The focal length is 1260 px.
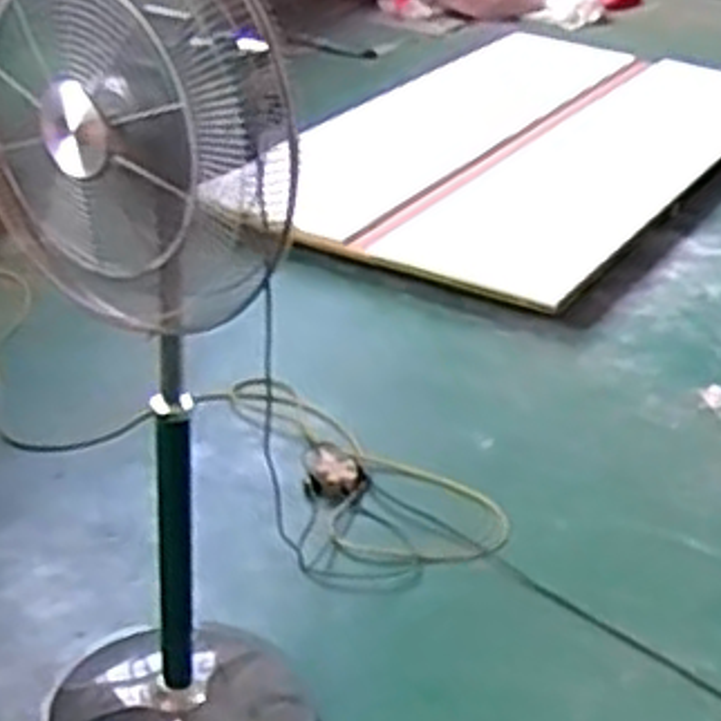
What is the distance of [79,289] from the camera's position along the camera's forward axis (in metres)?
1.441

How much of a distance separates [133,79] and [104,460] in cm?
133.6

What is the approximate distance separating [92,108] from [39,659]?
3.800 feet

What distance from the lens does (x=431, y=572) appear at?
93.15 inches

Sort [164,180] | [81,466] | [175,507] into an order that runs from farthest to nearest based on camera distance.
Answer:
[81,466]
[175,507]
[164,180]

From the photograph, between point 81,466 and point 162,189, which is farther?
point 81,466

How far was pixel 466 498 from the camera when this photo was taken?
255.3cm

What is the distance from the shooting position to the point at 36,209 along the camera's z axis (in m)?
1.402

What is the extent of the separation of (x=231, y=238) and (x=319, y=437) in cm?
138.3

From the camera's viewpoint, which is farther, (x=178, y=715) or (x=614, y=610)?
(x=614, y=610)

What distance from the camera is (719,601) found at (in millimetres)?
2412

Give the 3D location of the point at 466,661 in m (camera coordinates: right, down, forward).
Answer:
(0.184, 0.521, 2.160)

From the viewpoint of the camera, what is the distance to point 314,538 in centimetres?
240.2

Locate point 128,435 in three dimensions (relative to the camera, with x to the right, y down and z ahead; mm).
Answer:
(-479, 156, 2608)

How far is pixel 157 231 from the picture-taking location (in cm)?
138.7

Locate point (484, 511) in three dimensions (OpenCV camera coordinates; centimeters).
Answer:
(24.9, 30.3, 250.7)

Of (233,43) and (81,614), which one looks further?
(81,614)

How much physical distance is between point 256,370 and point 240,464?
0.776 feet

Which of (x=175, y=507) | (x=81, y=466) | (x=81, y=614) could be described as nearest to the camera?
(x=175, y=507)

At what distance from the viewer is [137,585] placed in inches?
87.63

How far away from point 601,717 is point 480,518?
0.565m

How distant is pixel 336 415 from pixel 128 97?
5.273 ft

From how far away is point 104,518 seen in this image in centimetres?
243.1
